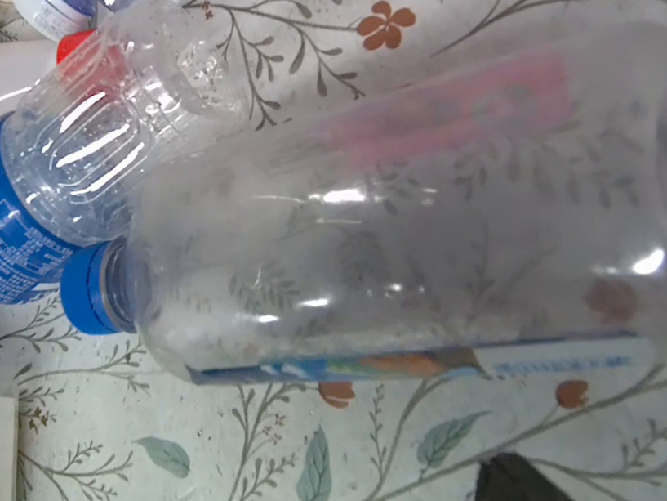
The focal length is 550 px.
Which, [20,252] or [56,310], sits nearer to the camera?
[20,252]

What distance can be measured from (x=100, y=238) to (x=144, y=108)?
0.158ft

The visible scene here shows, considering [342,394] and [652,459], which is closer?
[652,459]

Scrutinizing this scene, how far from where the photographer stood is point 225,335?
136mm

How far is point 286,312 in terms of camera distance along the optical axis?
0.129 meters

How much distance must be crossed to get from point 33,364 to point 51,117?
0.407ft

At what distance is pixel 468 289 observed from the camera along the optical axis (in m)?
0.116

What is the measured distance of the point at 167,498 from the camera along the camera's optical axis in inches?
8.19

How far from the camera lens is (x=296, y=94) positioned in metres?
0.203

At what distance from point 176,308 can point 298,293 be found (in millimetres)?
36

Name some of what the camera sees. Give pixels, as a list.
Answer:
- large clear blue-capped bottle (442,221)

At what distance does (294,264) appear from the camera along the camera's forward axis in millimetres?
127

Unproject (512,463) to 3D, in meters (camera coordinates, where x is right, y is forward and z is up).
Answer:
(0.027, 0.101, -0.031)

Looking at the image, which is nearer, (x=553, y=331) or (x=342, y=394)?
(x=553, y=331)

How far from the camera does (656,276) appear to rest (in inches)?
4.21

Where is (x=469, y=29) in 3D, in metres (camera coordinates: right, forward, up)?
(0.042, 0.183, 0.068)

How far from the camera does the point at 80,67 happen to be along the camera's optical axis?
0.170m

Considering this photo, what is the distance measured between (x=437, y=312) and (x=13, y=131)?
0.152 metres
